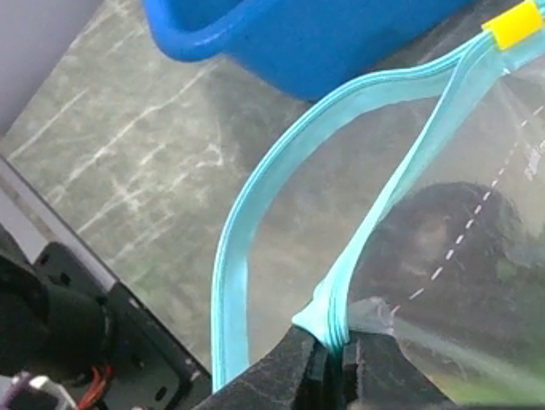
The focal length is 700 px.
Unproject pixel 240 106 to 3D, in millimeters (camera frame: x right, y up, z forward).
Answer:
(-23, 76, 550)

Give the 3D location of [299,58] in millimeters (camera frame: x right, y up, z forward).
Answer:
(19, 93, 450)

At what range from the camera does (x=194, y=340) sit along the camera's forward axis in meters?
0.49

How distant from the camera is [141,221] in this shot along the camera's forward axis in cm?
56.3

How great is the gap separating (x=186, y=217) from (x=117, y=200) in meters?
0.08

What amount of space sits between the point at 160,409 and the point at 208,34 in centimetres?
24.4

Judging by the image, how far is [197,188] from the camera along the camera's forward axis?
54.4 centimetres

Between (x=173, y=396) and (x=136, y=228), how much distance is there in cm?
15.0

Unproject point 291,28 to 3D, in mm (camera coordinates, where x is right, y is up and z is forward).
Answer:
(13, 105, 420)

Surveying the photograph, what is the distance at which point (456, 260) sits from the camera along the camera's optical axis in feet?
0.49

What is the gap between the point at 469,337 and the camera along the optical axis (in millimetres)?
150

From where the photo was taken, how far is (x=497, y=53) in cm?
18.2

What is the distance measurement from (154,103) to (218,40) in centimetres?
22.0

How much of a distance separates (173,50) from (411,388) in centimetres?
35.3

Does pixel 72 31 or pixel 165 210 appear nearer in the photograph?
pixel 165 210

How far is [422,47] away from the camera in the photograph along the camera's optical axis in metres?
0.47

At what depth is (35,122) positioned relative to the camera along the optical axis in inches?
27.32

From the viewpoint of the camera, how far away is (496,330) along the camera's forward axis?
156mm

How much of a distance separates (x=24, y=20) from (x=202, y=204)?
29.9cm
